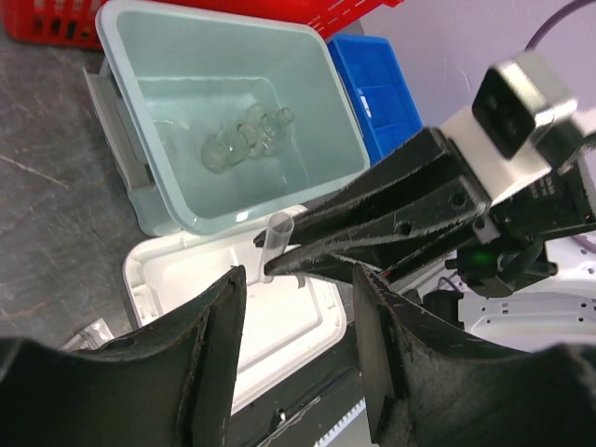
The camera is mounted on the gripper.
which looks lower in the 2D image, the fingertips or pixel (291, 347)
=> pixel (291, 347)
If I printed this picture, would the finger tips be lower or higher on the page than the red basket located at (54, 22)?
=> lower
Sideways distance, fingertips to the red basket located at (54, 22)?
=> 0.241 m left
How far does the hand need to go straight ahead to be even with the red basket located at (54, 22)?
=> 0.300 m
